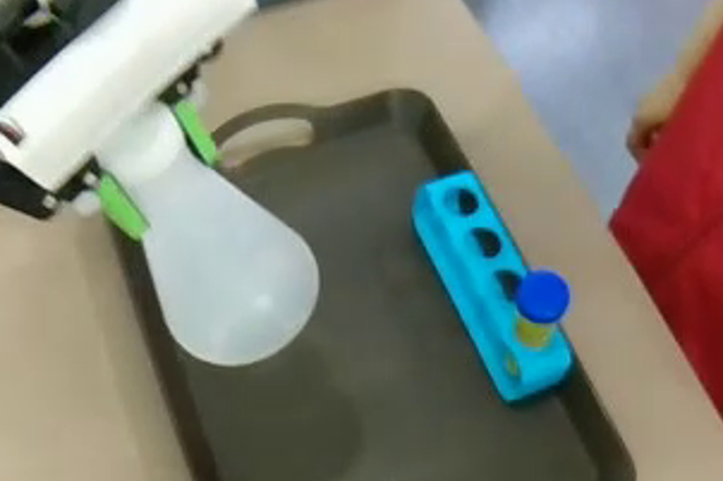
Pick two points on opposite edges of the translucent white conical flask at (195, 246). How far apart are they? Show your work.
Actual span ≈ 6.0 cm
Edge pixels: (157, 286), (245, 195)
Span in the image = √((245 - 157)² + (286 - 195)²) = 127 px
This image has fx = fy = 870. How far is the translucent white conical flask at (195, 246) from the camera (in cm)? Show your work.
Depth = focal length · actual span / span in the image = 870 · 6.0 / 127 = 41.1 cm
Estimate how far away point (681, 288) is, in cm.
75.0
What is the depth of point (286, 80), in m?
0.764
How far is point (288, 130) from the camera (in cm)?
73.3
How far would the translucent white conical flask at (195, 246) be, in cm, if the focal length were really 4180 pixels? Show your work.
Depth = focal length · actual span / span in the image = 4180 · 6.0 / 127 = 197.5 cm
